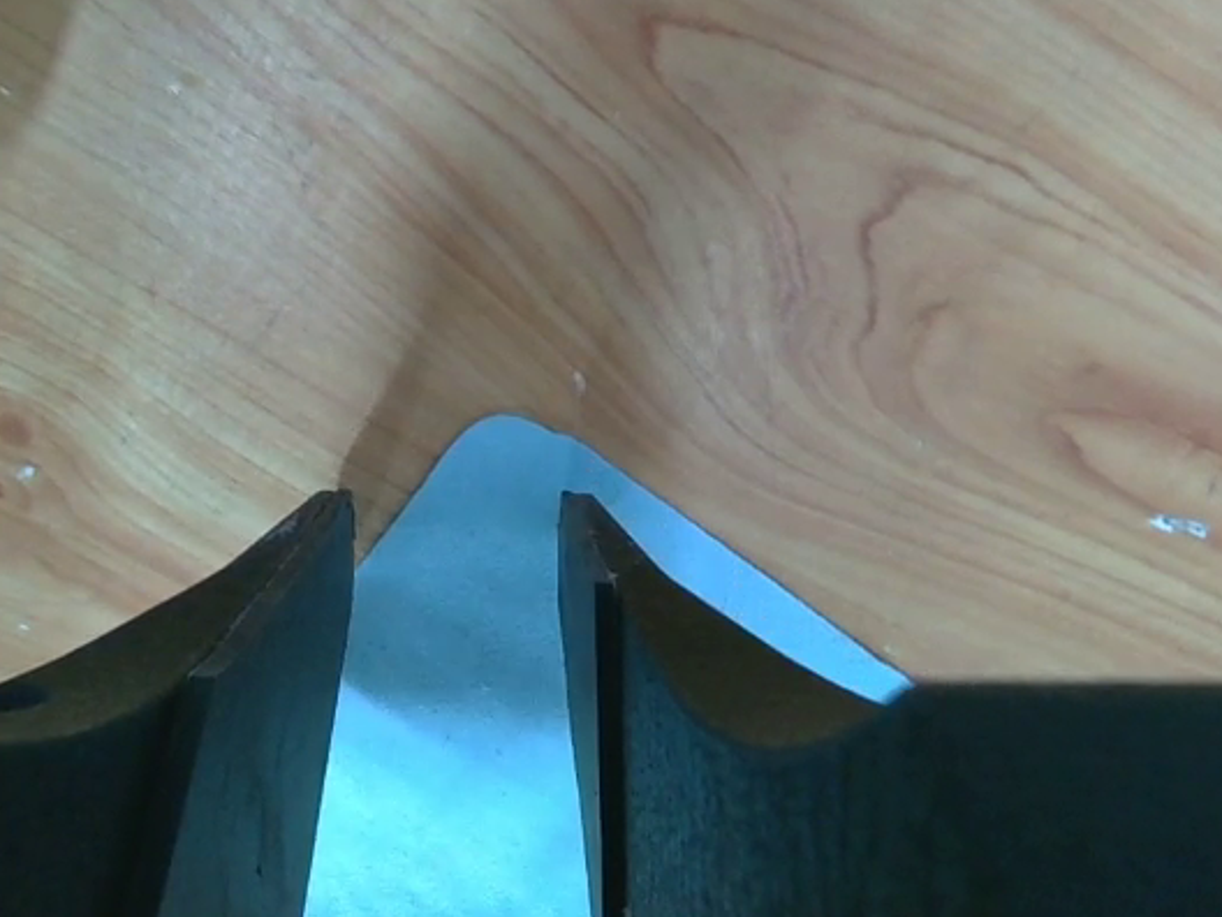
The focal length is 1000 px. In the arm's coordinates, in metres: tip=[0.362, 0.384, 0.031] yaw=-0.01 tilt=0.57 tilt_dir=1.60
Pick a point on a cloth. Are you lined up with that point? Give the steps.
Cloth: pixel (450, 827)
Going straight down, the gripper lands at: (455, 506)
Offset right in the picture: about -0.001 m
Offset up in the picture: about -0.063 m
Picture right, in the arm's axes = (cos(yaw), sin(yaw)) = (cos(-0.01), sin(-0.01)) = (1.000, -0.010)
Picture up, in the arm's axes = (-sin(yaw), cos(yaw)) = (0.010, 1.000)
Move = offset right * picture right + offset up * picture up = -0.001 * (1.000, -0.010) + (-0.063) * (0.010, 1.000) = (-0.002, -0.063) m
Goal = tip + move = (0.362, 0.384) + (-0.002, -0.063) = (0.360, 0.321) m
Length of the move = sqrt((-0.002)^2 + (-0.063)^2) = 0.063 m
Lined up (within 0.02 m)? 0.063 >= 0.02, so no
